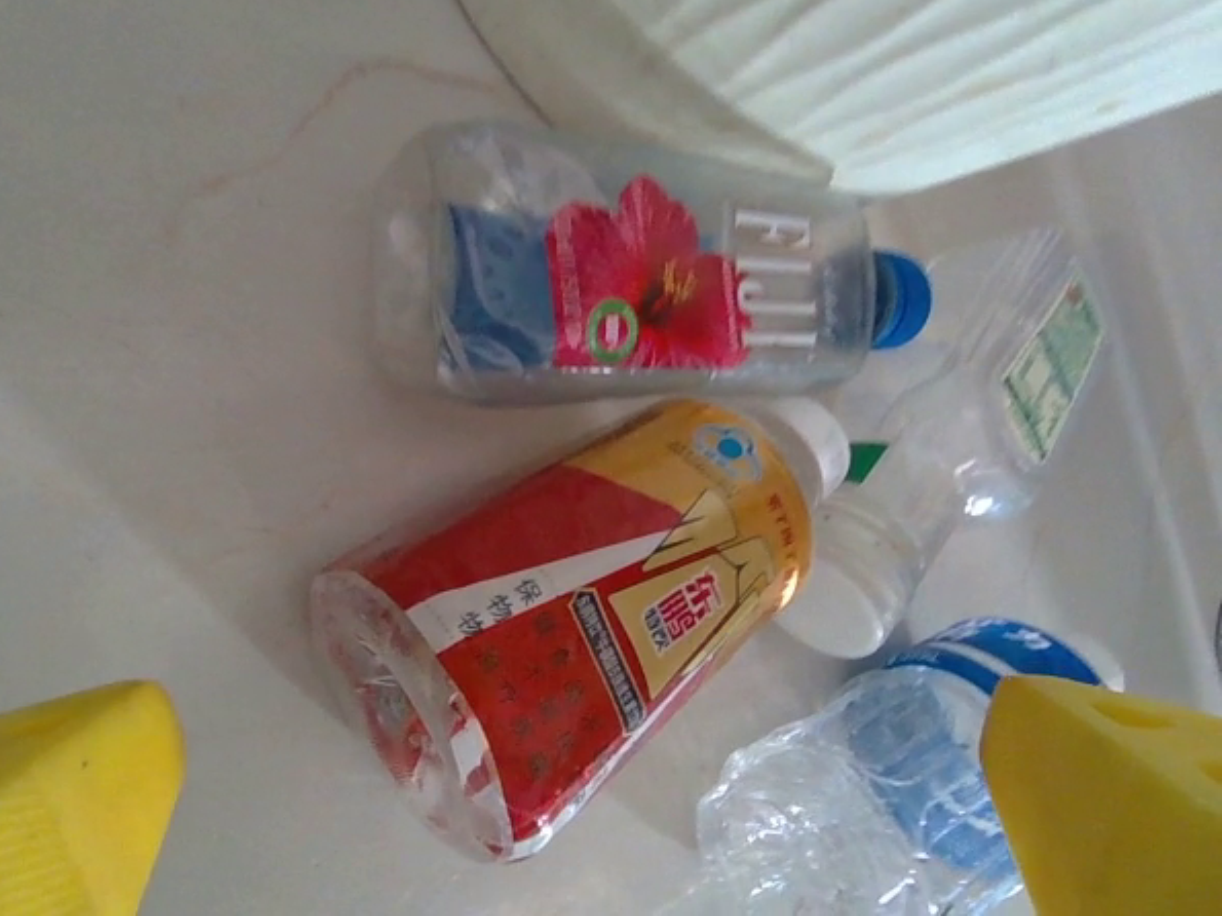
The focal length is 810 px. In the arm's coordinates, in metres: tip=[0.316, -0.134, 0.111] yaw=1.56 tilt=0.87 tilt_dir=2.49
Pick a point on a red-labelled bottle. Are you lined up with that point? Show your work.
Red-labelled bottle: at (586, 617)
Where the gripper would land if lowered straight down: (426, 691)
Offset right in the picture ~ 0.027 m
Offset up in the picture ~ 0.011 m
Picture right, in the arm's axes = (cos(yaw), sin(yaw)) = (cos(1.56), sin(1.56)) = (0.011, 1.000)
Picture up, in the arm's axes = (-sin(yaw), cos(yaw)) = (-1.000, 0.011)
Move = offset right * picture right + offset up * picture up = 0.027 * (0.011, 1.000) + 0.011 * (-1.000, 0.011) = (-0.011, 0.027) m
Goal = tip + move = (0.316, -0.134) + (-0.011, 0.027) = (0.305, -0.107) m
Distance to move = sqrt((-0.011)**2 + 0.027**2) = 0.029 m
Lined up (within 0.02 m)? 0.029 >= 0.02, so no
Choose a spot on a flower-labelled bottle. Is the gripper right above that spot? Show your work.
Flower-labelled bottle: at (627, 304)
Where the gripper would land if lowered straight down: (426, 691)
Offset right in the picture ~ 0.040 m
Offset up in the picture ~ 0.071 m
Picture right, in the arm's axes = (cos(yaw), sin(yaw)) = (cos(1.56), sin(1.56)) = (0.011, 1.000)
Picture up, in the arm's axes = (-sin(yaw), cos(yaw)) = (-1.000, 0.011)
Move = offset right * picture right + offset up * picture up = 0.040 * (0.011, 1.000) + 0.071 * (-1.000, 0.011) = (-0.071, 0.041) m
Goal = tip + move = (0.316, -0.134) + (-0.071, 0.041) = (0.245, -0.093) m
Distance to move = sqrt((-0.071)**2 + 0.041**2) = 0.082 m
Lined up (within 0.02 m)? 0.082 >= 0.02, so no
